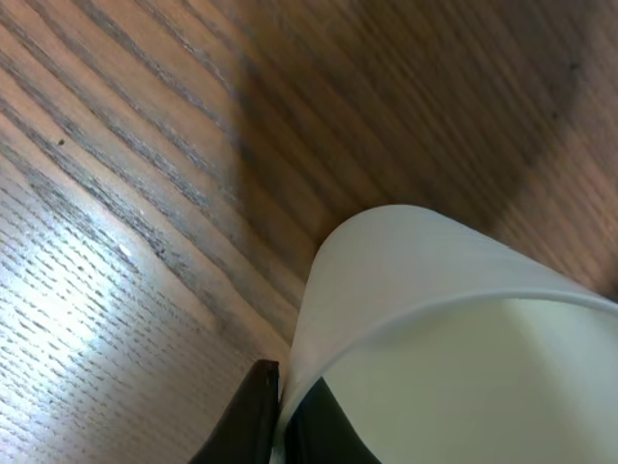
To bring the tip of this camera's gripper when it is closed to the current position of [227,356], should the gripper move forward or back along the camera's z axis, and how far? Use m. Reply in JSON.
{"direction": "forward", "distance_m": 0.061}

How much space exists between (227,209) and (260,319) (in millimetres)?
43

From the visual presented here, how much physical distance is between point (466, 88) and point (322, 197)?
0.200ft

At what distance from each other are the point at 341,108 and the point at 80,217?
92mm

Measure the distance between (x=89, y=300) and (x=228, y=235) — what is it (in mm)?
53

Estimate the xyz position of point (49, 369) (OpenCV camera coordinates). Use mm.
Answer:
(-93, 49, 142)

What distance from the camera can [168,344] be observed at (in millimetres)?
150

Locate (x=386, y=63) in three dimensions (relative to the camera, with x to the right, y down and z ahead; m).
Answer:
(0.025, -0.054, 0.138)

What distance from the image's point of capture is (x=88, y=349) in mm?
143

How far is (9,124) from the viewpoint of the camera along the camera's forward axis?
118 mm

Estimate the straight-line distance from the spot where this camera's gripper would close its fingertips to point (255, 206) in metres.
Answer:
0.064

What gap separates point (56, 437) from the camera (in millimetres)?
150

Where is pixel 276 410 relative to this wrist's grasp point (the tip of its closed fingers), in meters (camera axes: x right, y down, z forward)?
(0.003, -0.004, -0.025)

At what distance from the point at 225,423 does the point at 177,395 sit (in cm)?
10.5

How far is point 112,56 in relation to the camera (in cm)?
11.9

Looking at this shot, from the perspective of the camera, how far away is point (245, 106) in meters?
0.132

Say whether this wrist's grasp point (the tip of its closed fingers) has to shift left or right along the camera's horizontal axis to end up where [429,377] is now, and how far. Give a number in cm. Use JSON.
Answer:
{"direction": "right", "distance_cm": 4.8}

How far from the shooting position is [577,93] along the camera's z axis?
155mm

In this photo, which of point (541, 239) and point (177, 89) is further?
point (541, 239)

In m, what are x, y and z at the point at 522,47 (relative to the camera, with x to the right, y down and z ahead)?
(0.071, -0.062, 0.146)

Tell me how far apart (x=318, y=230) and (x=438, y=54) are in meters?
0.070

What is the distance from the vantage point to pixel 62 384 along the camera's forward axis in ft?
0.475

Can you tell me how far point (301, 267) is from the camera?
0.152 m

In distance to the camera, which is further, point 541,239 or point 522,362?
point 541,239
